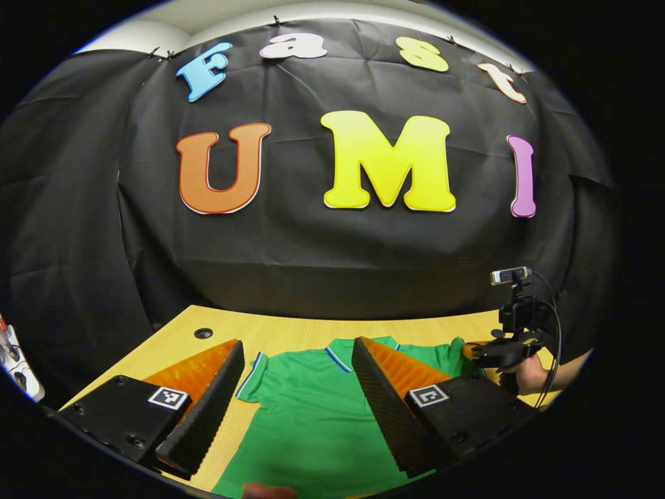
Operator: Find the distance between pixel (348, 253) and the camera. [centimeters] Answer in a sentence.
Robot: The camera sees pixel (348, 253) at a depth of 54.2 centimeters.
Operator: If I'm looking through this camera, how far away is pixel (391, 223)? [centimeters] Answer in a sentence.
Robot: From the viewpoint of this photo, pixel (391, 223) is 52.2 centimeters away.
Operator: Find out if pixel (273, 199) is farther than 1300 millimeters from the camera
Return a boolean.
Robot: False
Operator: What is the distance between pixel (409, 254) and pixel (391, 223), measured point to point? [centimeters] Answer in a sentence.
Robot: The vector from pixel (409, 254) to pixel (391, 223) has a length of 10.0 centimeters.
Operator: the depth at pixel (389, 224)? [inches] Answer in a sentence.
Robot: Measured from the camera, pixel (389, 224) is 20.6 inches away.
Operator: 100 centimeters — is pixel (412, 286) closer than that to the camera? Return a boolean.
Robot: True
